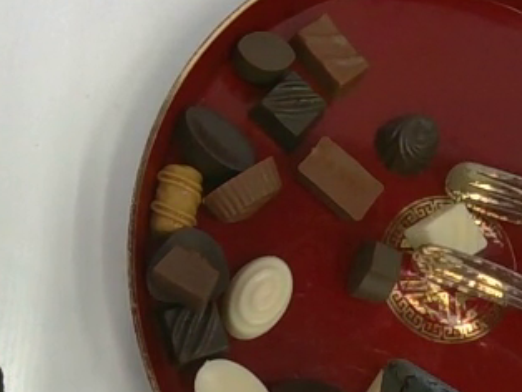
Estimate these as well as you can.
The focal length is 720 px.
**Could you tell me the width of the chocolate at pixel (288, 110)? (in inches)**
approx. 1.1 in

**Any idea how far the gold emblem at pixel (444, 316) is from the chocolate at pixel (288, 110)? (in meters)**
approx. 0.119 m

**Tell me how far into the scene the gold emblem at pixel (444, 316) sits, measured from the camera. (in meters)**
approx. 0.332 m

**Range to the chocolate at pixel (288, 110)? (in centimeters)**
approx. 31.7 cm

